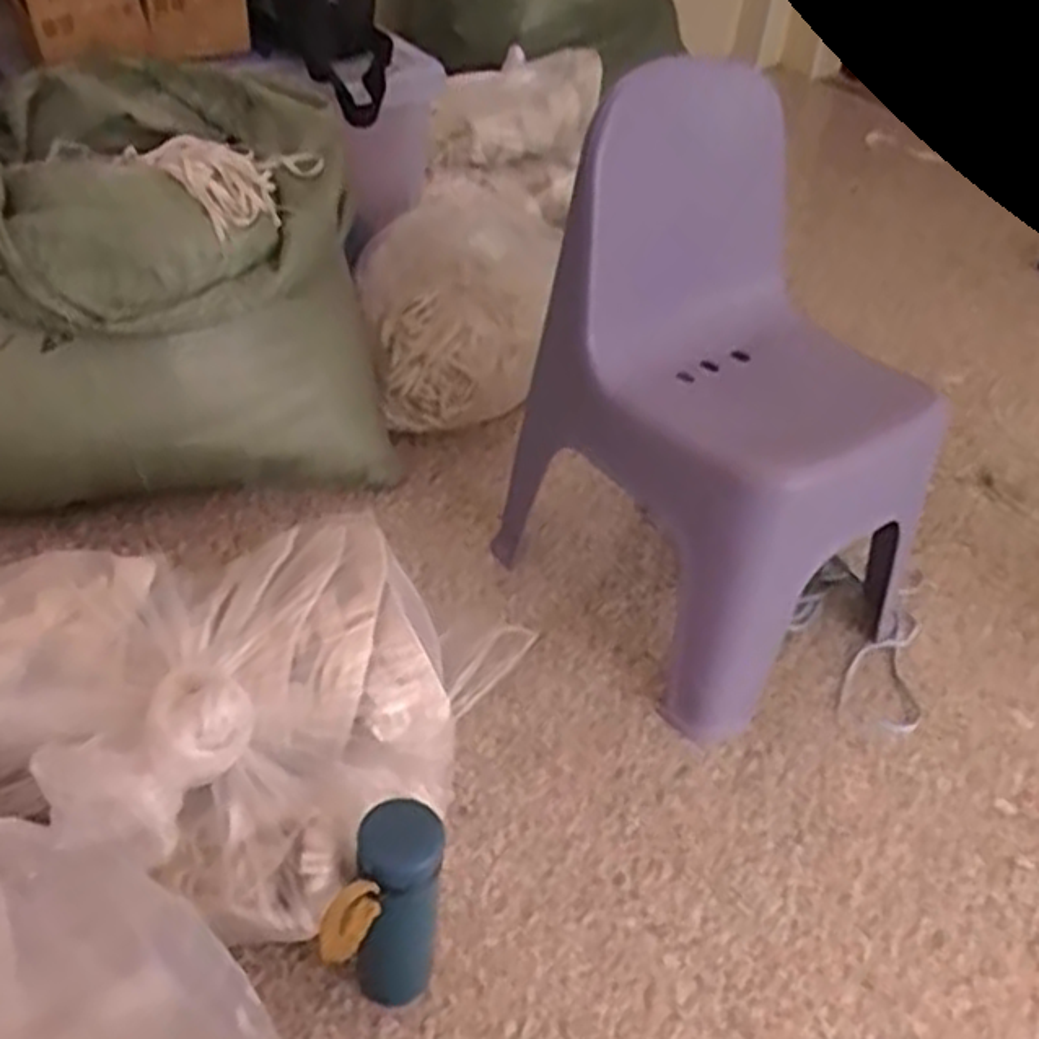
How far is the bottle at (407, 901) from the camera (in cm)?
83.0
